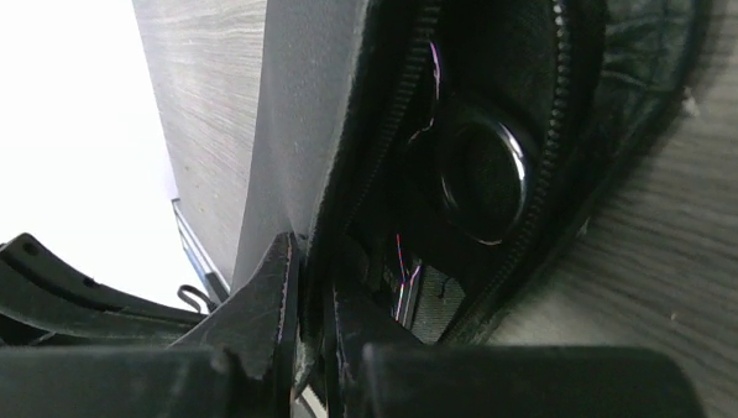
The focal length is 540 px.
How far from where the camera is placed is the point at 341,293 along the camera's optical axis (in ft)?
0.352

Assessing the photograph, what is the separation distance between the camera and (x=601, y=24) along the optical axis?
8.6 centimetres

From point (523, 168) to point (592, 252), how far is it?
0.020 metres

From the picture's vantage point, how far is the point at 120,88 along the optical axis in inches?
24.88

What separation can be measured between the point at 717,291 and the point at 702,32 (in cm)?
3.7

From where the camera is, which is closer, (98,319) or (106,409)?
(106,409)

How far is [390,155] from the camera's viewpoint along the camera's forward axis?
0.437 feet

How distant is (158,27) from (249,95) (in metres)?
0.237

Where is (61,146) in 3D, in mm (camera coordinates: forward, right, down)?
(618, -374, -76)

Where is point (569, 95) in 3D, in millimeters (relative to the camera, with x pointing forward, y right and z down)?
(91, 33, -19)

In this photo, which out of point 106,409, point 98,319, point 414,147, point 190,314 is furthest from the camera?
point 190,314

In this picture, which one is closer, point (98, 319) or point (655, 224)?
point (655, 224)

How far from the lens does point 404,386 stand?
3.3 centimetres

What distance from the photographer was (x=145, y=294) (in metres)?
0.730

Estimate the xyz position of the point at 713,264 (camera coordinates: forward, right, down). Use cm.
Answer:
(8.1, 5.0, 0.8)

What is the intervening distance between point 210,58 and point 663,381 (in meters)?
0.318

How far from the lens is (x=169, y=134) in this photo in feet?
1.816

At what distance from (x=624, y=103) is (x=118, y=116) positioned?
26.16 inches

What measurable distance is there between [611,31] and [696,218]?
0.031m

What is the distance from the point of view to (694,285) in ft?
0.279

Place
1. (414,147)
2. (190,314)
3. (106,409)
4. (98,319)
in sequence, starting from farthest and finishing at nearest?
(190,314) > (98,319) > (414,147) > (106,409)

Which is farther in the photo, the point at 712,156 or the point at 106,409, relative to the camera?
the point at 712,156

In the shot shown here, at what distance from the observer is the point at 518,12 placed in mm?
97
